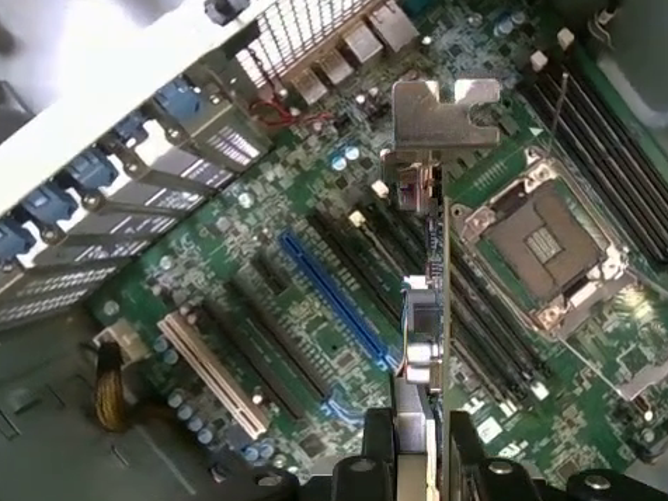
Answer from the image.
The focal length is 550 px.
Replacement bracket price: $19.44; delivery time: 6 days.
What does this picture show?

It shows a gripper holding an expansion card, seen edge-on, above a motherboard inside an open computer case.

Along the viewing direction, how far away is the gpu at pixel (427, 320)? Use cm. Format: JSON

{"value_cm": 14.6}

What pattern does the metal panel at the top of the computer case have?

A grid of small holes

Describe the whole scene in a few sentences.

The inside of an open computer case is seen from above, with a green circuit board covered in slots, chips and connectors. A gripper at the bottom holds a thin card with a metal bracket upright over the board. A row of blue clips and slot covers runs along the left side of the case.

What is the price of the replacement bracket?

The replacement bracket costs $19.44.

